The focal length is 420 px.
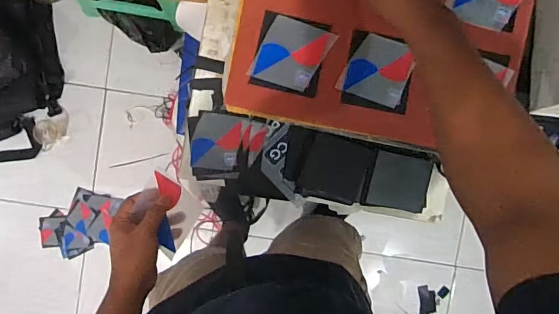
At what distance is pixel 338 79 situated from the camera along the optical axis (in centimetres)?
57.2

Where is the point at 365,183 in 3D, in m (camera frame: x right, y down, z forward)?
(0.142, 0.044, 0.728)

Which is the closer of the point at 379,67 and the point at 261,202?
the point at 379,67

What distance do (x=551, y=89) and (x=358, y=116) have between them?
0.30 metres

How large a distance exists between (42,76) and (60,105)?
0.333ft

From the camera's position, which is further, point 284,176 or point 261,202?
point 261,202

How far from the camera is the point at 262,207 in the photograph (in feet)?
4.36

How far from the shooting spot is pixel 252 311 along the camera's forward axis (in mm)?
411

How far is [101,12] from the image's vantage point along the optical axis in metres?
1.16

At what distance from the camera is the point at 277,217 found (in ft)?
4.29

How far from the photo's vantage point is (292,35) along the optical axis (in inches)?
21.99

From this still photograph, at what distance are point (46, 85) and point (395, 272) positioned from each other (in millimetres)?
1258

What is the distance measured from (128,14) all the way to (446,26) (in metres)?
0.98

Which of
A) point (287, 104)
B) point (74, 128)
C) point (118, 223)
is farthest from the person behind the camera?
point (74, 128)

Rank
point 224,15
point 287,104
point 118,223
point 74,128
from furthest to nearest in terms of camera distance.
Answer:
point 74,128 → point 224,15 → point 287,104 → point 118,223

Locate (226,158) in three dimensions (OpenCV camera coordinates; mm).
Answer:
(-90, 3, 695)

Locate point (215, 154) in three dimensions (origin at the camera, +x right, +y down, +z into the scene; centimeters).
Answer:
(-10.9, -0.4, 68.9)

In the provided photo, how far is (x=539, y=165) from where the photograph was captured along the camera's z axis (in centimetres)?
38.1

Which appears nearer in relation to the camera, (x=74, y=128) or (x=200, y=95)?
(x=200, y=95)

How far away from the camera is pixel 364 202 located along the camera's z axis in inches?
28.89

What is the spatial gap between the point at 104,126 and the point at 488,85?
1119mm

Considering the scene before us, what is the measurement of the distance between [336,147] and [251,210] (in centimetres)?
65.3

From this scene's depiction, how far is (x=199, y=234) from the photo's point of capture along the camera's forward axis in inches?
52.23
